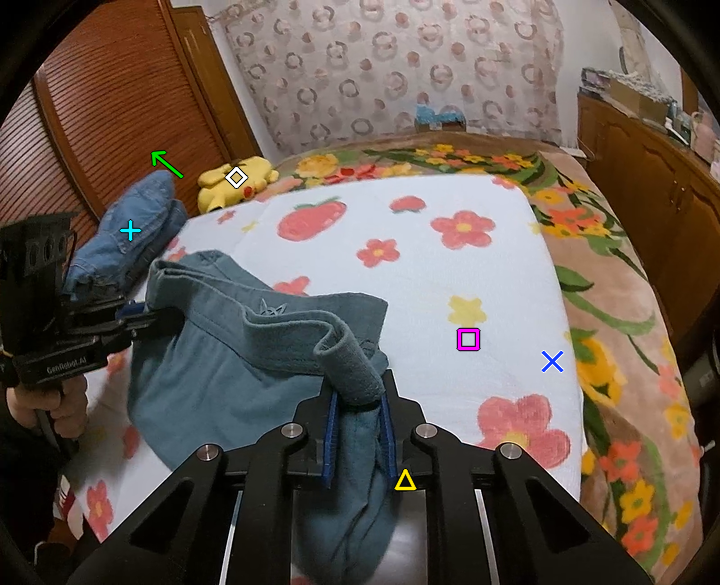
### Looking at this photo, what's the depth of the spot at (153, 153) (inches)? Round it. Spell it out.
twenty-eight inches

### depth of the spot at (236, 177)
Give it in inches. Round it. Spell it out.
thirty-seven inches

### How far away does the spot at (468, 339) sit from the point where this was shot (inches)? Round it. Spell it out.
six inches

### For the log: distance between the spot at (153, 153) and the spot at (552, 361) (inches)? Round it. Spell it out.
forty-eight inches

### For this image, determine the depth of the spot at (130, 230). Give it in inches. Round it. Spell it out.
eleven inches

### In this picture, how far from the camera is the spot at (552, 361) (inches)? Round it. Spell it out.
five inches

